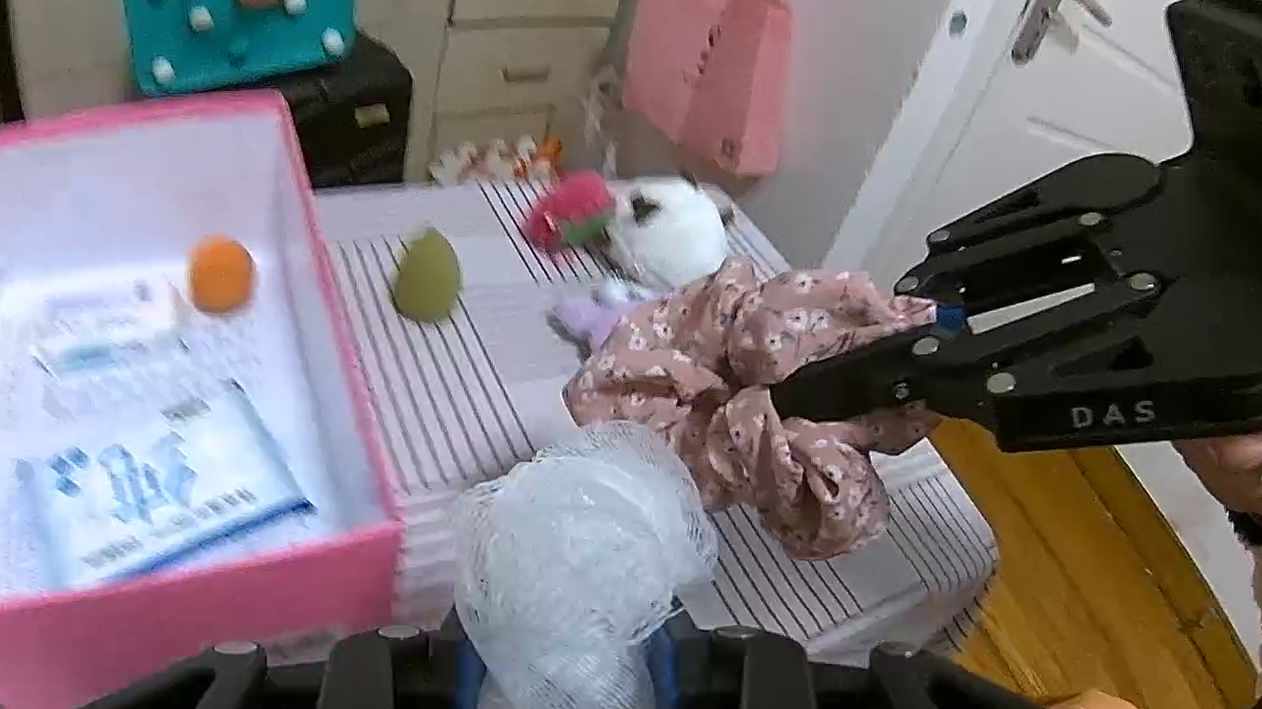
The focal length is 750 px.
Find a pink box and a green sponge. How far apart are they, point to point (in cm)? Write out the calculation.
Pink box: pixel (120, 188), depth: about 34.9 cm
Green sponge: pixel (427, 283), depth: about 40.2 cm
Offset across the image: about 17.9 cm
Depth offset = 40.2 - 34.9 = 5.3 cm
Total distance = sqrt(offset across the image^2 + depth offset^2) = sqrt(17.9^2 + 5.3^2) = 18.7 cm
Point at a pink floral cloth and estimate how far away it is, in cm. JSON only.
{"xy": [688, 365], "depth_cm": 21.7}
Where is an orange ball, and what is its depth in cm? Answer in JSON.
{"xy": [220, 265], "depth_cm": 36.9}
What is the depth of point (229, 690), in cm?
8.1
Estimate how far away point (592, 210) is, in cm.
46.0
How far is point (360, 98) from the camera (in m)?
0.892
